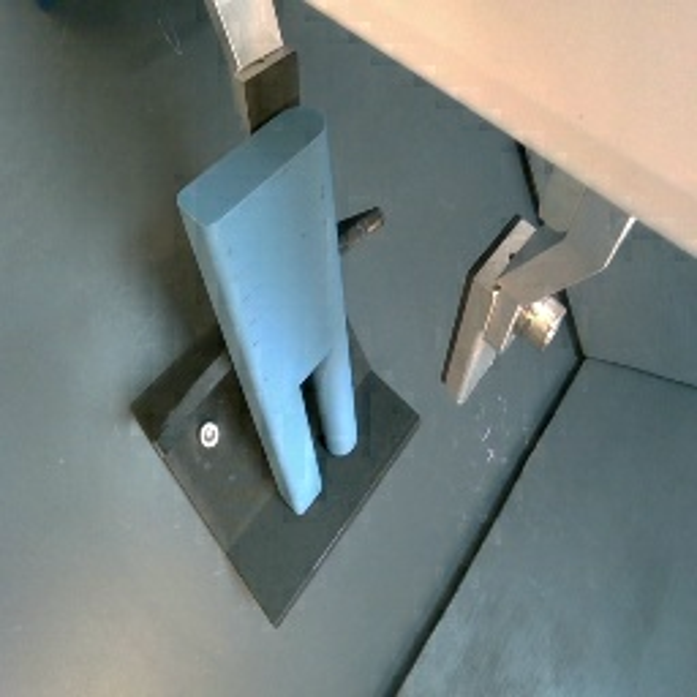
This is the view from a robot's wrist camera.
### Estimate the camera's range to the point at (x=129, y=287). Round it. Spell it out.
twenty-one centimetres

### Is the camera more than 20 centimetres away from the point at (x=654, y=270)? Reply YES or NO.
YES

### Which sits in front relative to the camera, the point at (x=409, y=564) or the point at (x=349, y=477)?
the point at (x=349, y=477)

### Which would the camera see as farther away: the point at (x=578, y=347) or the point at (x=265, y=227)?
the point at (x=578, y=347)

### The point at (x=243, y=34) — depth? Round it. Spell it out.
fourteen centimetres

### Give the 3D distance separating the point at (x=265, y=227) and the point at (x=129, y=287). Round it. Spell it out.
eleven centimetres

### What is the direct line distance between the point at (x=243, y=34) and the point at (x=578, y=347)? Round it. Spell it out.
thirty-nine centimetres

